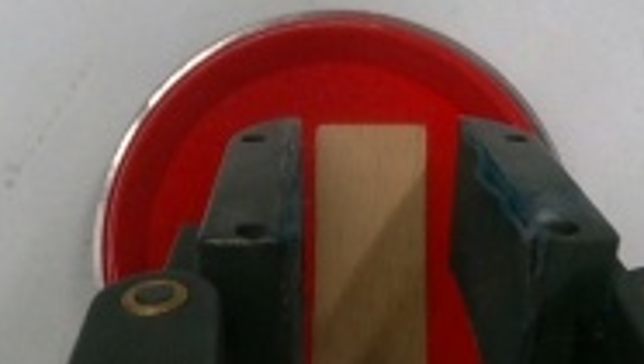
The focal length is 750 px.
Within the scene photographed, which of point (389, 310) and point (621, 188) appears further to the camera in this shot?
point (621, 188)

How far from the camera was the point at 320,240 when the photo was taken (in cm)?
9.6

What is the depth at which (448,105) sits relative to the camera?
127 mm

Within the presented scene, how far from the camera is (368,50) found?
12.9 centimetres

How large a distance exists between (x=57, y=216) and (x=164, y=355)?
86mm

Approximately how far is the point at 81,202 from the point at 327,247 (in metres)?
0.065

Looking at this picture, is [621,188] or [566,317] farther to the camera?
[621,188]

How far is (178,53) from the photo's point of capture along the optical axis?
0.146 metres

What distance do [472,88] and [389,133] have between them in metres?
0.036

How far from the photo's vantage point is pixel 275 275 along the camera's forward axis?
0.253 feet

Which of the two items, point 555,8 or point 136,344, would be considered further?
point 555,8

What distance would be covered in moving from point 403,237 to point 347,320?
0.013 meters

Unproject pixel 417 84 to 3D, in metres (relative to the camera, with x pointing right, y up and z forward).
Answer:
(0.016, 0.016, 0.128)

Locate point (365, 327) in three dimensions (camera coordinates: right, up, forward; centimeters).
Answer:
(0.6, -1.9, 9.8)

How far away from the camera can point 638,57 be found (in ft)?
0.455

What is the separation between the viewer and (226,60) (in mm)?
129

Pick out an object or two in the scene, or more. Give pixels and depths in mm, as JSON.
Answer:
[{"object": "tan wooden stamp", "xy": [372, 261], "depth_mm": 97}]

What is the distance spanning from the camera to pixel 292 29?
0.425 ft
